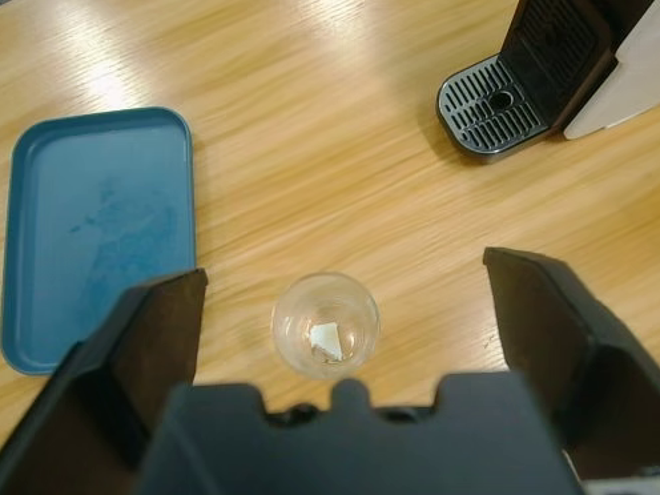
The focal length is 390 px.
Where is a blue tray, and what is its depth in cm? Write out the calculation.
Location: (100, 208)
Edges: (7, 240), (193, 240)
Apparent size = 193 - 7 = 186 px
Actual size ≈ 17.1 cm
Depth = focal length · actual size / apparent size = 390 · 17.1 / 186 = 35.9 cm
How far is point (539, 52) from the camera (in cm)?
30.5
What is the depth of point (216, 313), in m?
0.347
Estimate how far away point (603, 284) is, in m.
0.335
